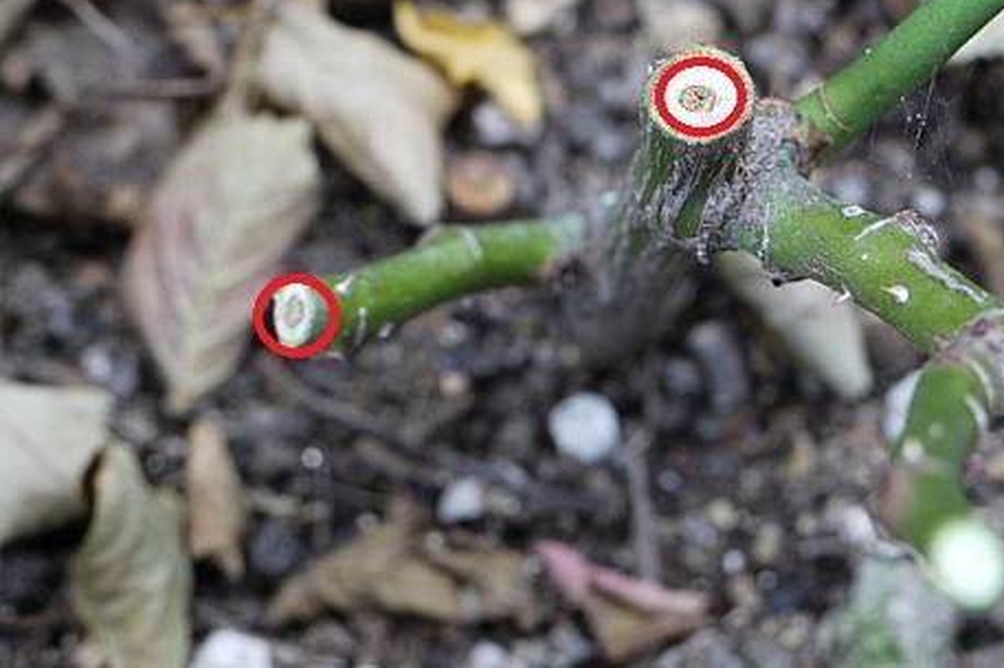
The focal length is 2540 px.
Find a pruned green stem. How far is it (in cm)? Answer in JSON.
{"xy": [429, 277], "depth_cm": 28.5}
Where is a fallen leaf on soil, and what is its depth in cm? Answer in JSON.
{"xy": [216, 245], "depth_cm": 33.8}
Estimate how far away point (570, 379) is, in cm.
34.7
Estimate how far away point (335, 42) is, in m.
0.351
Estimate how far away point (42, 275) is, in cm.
34.1
